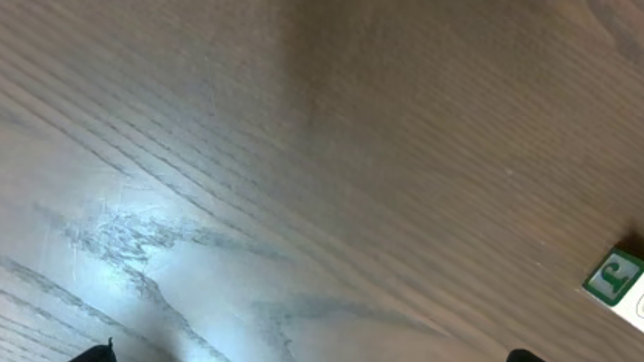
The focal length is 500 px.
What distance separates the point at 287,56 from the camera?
0.823ft

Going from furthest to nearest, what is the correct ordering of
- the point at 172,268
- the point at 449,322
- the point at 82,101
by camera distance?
the point at 449,322 > the point at 172,268 > the point at 82,101

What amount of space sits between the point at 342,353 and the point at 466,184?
0.387 ft

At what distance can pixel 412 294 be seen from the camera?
28.3cm

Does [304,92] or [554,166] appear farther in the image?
[554,166]

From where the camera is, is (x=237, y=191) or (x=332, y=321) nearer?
(x=237, y=191)

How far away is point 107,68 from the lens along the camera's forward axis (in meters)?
0.241

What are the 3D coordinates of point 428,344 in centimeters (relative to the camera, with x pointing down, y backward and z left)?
(9.5, -29.0, -6.1)

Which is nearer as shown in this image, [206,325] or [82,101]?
[82,101]

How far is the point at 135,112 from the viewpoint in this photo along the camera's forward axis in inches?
9.71

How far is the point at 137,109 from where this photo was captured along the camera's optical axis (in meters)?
0.247

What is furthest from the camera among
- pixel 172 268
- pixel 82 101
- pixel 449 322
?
pixel 449 322

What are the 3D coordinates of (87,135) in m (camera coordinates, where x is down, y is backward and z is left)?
(-0.022, -0.246, 0.116)

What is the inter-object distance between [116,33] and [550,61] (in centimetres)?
22.0

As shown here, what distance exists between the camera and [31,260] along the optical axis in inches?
10.01

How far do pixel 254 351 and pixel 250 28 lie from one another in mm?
173

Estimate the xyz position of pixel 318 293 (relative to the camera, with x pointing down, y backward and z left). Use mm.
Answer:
(62, -276, 2)

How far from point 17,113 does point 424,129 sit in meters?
0.203

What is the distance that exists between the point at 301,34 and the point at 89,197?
0.134 m

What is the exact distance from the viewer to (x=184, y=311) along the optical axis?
0.269 metres

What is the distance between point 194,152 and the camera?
0.254m

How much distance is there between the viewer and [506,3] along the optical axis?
0.260 m

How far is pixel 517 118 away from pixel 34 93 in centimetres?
24.5
